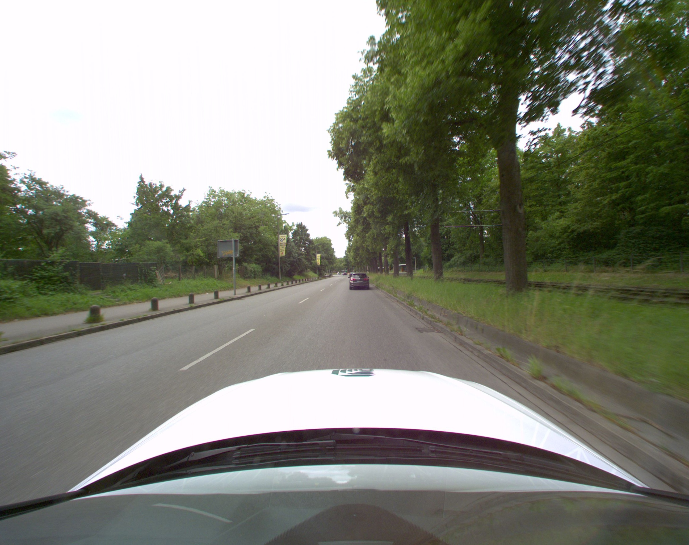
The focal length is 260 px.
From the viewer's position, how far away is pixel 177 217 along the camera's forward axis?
79.7 feet

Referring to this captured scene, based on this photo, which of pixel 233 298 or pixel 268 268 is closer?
pixel 233 298

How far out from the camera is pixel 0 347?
5.69 m

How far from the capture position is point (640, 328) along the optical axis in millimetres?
3178

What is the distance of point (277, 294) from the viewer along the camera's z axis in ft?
62.6

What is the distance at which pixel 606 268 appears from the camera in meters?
18.6

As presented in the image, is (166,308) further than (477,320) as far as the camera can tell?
Yes

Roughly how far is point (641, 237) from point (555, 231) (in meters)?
7.56

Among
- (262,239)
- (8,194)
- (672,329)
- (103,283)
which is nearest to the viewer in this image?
(672,329)

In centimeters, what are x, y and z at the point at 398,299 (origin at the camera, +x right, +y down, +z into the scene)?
(246, 142, 1286)

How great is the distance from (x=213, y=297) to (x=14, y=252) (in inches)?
480

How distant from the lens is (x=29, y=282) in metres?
10.3

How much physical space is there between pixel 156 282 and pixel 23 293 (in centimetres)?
722

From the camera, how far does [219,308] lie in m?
12.5

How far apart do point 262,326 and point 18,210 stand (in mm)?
20015

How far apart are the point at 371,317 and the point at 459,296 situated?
2.84 metres

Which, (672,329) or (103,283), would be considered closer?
(672,329)

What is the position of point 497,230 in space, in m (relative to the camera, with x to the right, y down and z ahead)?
(18.26, -4.90, 31.76)

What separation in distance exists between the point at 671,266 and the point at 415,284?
51.1 ft

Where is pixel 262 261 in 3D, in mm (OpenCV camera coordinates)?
(-13292, -1450, 39496)

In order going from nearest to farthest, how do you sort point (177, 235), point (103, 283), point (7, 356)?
point (7, 356), point (103, 283), point (177, 235)

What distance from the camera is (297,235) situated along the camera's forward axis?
66730 millimetres

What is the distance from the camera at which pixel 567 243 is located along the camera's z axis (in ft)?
72.5
